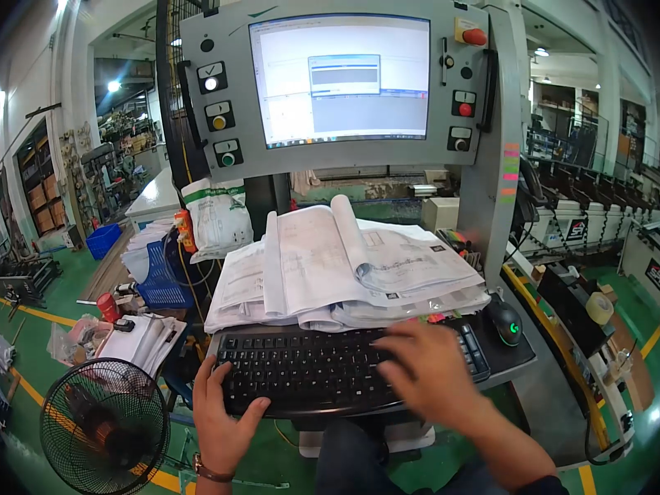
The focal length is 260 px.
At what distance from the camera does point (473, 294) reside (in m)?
0.417

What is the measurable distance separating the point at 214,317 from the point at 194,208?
1.308ft

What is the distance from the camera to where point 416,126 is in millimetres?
475

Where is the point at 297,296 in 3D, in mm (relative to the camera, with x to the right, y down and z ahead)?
(-51, 76, 388)

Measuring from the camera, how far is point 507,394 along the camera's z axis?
1.022m

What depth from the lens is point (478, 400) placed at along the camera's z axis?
0.222m

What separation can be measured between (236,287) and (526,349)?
1.886ft

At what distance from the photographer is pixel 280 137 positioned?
0.484 metres

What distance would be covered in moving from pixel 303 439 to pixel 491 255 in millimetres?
1134

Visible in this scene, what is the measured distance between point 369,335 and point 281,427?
1.172 meters

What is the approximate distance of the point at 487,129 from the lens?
17.51 inches

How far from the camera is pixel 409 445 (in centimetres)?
93.0

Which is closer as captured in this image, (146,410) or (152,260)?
(146,410)

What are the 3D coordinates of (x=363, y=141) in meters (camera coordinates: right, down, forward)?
(0.070, -0.222, 0.496)

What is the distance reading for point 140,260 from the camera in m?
0.761

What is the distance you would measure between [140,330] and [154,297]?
236 mm

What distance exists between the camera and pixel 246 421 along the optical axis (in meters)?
0.269

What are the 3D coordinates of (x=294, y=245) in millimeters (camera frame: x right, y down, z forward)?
(-70, -4, 499)

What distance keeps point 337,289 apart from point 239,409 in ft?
0.784
